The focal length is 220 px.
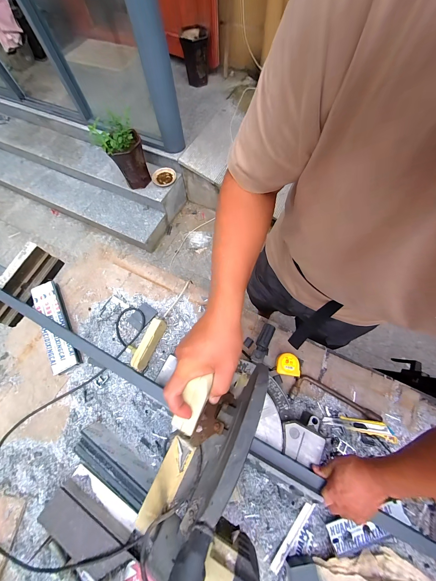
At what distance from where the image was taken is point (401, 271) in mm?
241

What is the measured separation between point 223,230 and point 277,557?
77.8 cm

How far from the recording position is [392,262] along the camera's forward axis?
242 mm

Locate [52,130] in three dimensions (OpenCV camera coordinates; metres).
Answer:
(-1.431, -1.385, 1.868)

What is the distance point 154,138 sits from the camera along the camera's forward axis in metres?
1.555

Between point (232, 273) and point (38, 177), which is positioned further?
point (38, 177)

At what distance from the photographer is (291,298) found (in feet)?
2.220

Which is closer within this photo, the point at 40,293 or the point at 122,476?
the point at 122,476

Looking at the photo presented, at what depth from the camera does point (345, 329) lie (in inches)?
26.08

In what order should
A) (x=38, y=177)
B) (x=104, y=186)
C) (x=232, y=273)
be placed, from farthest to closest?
(x=38, y=177)
(x=104, y=186)
(x=232, y=273)

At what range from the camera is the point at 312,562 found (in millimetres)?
514

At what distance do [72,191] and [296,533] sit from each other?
2.349 m

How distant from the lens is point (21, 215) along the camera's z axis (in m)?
1.868

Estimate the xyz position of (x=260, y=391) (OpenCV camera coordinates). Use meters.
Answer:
(0.069, 0.165, 0.354)

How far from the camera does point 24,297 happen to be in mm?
816

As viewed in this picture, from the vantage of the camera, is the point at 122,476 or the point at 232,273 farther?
the point at 122,476

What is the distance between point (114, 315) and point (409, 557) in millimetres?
1055

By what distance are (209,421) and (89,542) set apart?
1.555 ft

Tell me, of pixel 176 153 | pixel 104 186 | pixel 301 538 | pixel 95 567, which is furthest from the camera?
pixel 104 186

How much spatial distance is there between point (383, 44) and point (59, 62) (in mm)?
2190

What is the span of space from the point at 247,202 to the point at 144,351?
544 mm

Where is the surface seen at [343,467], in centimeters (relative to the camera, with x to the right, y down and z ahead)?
(28.8, 40.7, 49.5)

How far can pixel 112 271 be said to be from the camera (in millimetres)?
837
